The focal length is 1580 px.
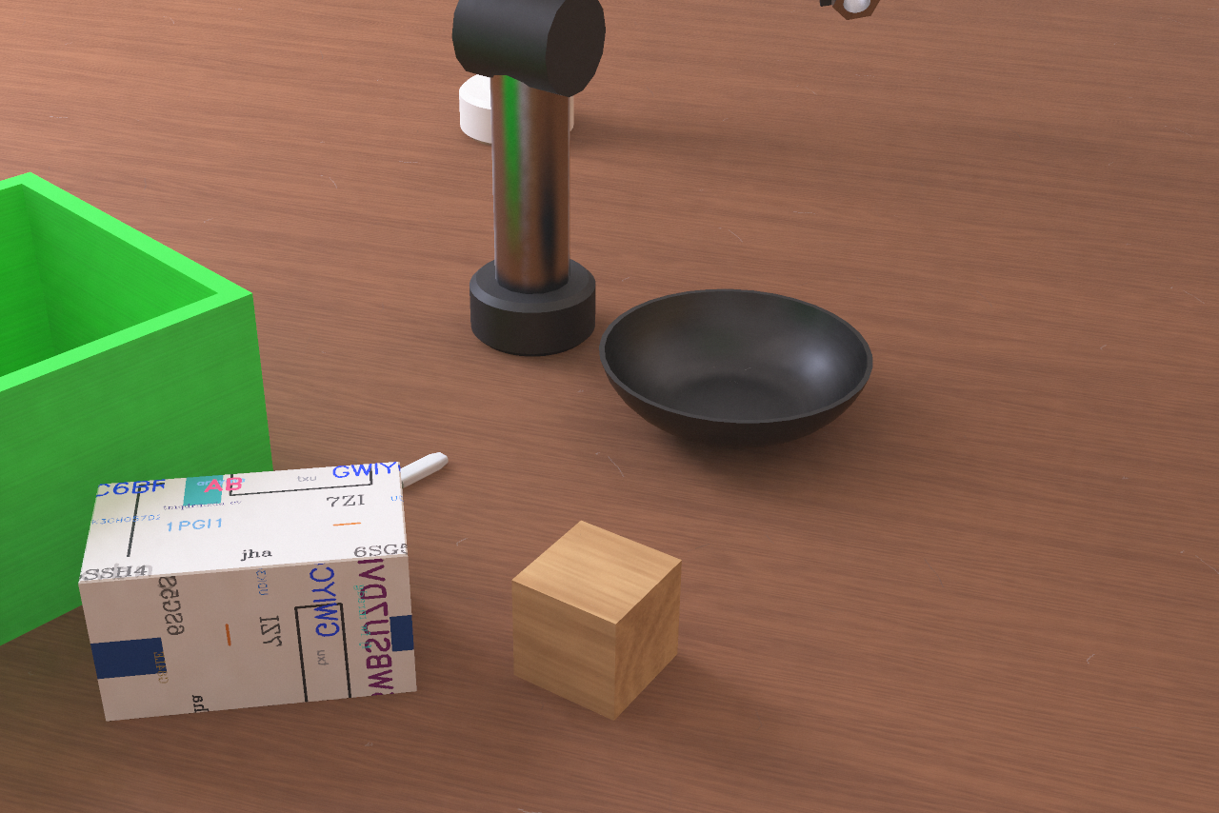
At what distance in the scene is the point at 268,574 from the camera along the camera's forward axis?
2.058 ft

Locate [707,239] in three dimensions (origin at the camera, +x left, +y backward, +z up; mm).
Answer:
(-66, -1061, 113)

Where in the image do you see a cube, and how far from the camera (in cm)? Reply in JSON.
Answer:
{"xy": [596, 618], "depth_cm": 63.6}

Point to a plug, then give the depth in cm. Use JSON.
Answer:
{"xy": [422, 468], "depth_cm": 80.7}

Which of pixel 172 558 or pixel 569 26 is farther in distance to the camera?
pixel 569 26

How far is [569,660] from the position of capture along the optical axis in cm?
65.7

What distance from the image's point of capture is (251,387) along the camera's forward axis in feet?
2.445

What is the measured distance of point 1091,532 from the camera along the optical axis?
77.8cm

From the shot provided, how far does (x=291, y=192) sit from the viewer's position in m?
1.118

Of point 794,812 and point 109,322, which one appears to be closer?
point 794,812

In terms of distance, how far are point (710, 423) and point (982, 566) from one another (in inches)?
5.88

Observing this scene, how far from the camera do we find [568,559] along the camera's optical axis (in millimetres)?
667

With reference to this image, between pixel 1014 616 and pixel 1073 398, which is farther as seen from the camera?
pixel 1073 398

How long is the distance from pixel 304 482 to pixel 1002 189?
650 millimetres

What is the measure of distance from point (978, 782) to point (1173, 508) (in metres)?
0.237

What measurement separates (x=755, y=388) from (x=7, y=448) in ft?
1.326

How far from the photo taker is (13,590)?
27.08 inches

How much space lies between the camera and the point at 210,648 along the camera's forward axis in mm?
642

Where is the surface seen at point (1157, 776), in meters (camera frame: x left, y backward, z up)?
(-0.221, -0.634, -0.149)
